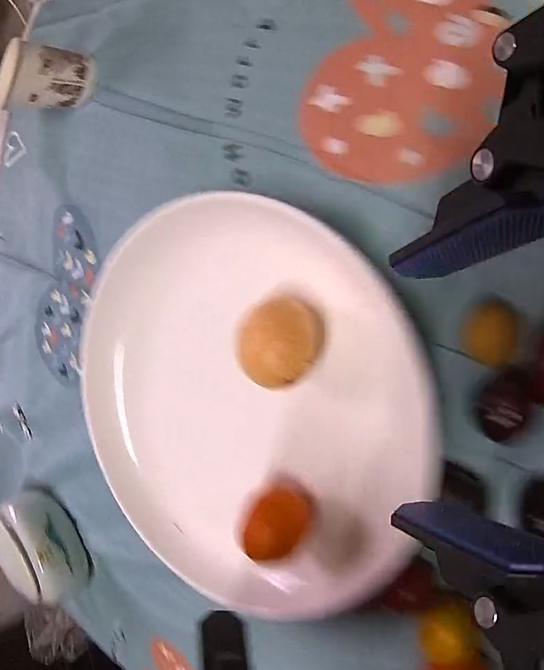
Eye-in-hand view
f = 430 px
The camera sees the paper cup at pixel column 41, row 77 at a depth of 28 centimeters.
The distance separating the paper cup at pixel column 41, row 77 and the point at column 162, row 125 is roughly 14 centimeters.
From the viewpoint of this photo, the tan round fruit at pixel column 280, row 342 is 20 centimeters away.
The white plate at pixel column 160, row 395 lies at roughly 29 centimeters from the camera.
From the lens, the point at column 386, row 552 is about 19 centimeters away.
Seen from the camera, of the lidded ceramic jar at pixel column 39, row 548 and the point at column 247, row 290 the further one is the lidded ceramic jar at pixel column 39, row 548.
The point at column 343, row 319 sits 21 centimeters from the camera.
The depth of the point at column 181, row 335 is 28 centimeters.
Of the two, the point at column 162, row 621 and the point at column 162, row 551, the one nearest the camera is the point at column 162, row 551.
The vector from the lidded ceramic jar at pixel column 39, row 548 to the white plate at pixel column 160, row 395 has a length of 25 centimeters.
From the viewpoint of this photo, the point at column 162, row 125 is 28 centimeters away.
